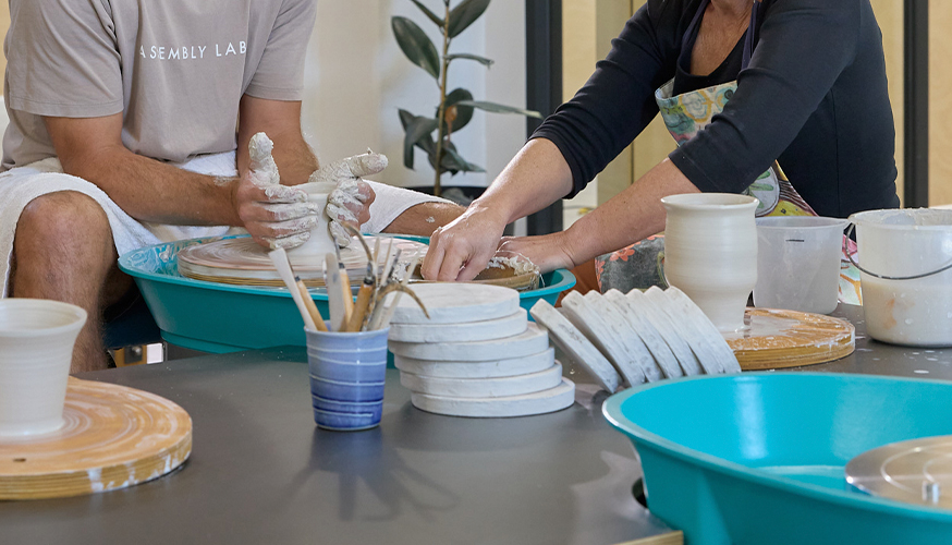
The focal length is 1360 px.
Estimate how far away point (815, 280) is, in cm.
177.2
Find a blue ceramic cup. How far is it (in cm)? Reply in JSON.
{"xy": [348, 377], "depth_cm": 129.6}
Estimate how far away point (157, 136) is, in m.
2.49
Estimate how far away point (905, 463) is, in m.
1.12
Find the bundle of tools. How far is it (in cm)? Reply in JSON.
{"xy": [341, 291], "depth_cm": 131.5}
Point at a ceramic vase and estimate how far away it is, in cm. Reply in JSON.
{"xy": [712, 253], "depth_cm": 153.2}
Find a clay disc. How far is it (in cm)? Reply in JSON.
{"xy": [499, 404], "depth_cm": 134.1}
